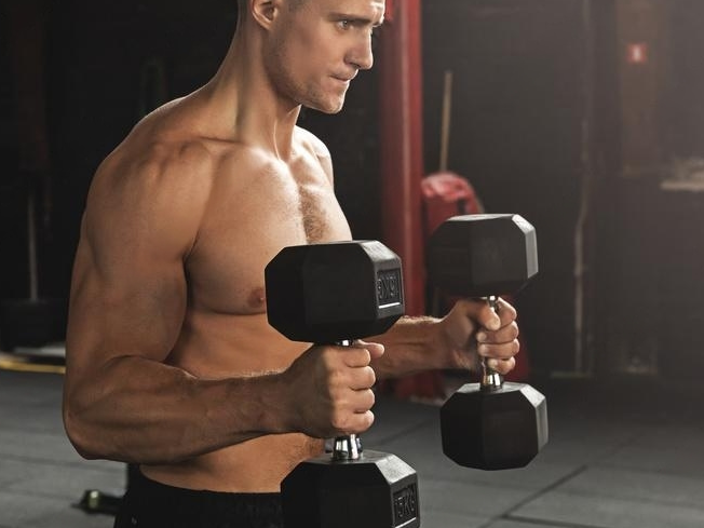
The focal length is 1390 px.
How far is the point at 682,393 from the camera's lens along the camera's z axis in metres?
5.74

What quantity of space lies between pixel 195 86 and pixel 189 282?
16.3ft

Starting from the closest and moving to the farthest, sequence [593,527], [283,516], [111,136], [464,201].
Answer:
[283,516]
[593,527]
[464,201]
[111,136]

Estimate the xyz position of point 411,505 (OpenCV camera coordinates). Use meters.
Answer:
(0.06, 0.26, 1.51)

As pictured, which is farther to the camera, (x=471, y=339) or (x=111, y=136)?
(x=111, y=136)

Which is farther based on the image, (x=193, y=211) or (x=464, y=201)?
(x=464, y=201)

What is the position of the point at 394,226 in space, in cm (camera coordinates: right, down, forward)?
(17, -15, 555)

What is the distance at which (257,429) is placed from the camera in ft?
4.75

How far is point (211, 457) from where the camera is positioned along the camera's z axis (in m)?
1.72

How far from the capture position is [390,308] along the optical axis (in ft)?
4.70

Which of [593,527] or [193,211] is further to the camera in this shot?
[593,527]

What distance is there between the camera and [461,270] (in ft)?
5.75

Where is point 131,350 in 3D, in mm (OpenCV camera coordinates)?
(-249, 98, 1564)

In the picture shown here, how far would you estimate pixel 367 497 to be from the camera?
1.43 metres

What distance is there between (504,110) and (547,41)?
0.35 m

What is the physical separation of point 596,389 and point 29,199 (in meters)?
3.04

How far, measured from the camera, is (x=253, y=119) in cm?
173

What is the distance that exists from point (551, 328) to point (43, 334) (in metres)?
2.45

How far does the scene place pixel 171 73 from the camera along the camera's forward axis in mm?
6692

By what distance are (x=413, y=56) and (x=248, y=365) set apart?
3.89 m

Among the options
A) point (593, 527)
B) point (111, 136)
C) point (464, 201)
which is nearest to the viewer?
point (593, 527)

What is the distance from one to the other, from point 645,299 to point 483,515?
213 cm

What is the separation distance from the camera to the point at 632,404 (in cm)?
556
